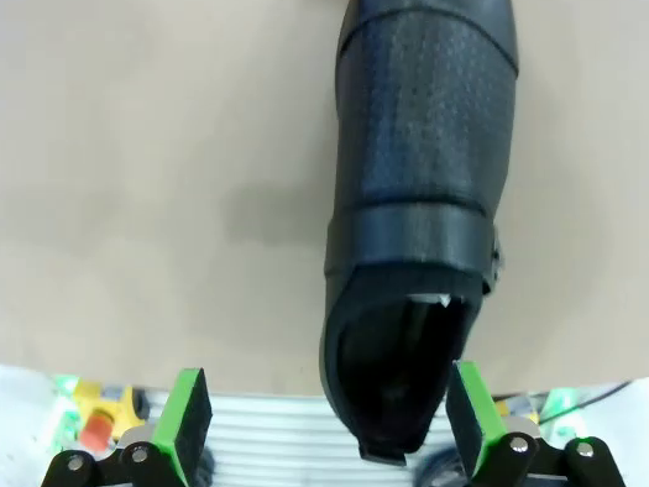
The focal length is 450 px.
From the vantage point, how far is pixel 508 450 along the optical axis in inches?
3.41

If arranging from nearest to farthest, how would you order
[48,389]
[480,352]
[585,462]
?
[585,462] → [480,352] → [48,389]

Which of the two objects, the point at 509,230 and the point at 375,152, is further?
the point at 509,230

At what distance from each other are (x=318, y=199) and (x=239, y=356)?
0.131 m

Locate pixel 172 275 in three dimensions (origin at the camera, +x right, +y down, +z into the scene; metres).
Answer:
(-0.096, 0.020, 0.272)

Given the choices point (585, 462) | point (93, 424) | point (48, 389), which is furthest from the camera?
point (48, 389)

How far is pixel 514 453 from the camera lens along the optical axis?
0.281ft

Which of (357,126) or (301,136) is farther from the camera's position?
(301,136)

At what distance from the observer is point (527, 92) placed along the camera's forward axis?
8.43 inches

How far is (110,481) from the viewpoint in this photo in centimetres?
8.5

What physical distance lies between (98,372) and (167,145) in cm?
20.5

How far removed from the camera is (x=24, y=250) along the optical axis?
10.48 inches

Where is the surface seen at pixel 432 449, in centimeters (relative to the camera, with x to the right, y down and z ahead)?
(14.8, 28.2, 56.0)

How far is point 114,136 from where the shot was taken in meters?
0.229

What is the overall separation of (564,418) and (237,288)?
0.475 m

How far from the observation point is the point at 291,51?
209mm

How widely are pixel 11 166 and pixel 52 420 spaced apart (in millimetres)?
407

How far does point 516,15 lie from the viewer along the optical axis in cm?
19.5

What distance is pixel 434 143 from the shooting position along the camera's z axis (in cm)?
16.2

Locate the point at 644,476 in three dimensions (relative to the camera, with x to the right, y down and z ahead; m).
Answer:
(0.372, 0.269, 0.372)

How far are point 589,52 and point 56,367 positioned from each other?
443 mm

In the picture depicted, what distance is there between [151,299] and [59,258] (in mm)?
71

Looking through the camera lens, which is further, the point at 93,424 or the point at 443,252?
the point at 93,424
